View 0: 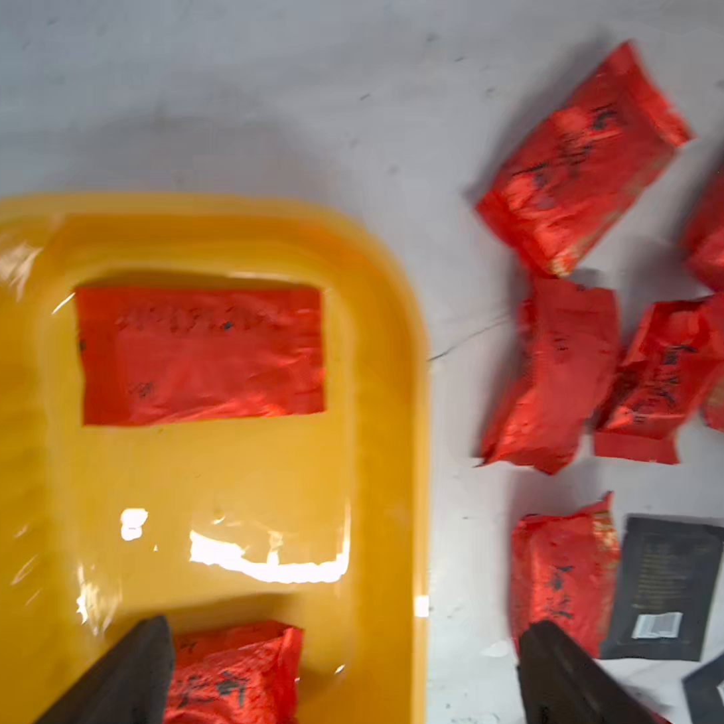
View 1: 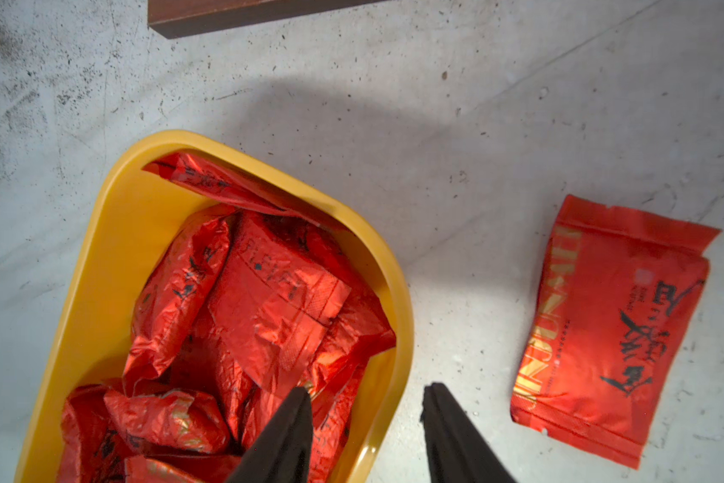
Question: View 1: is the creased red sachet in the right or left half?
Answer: left

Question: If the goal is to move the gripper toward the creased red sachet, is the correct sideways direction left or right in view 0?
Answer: right

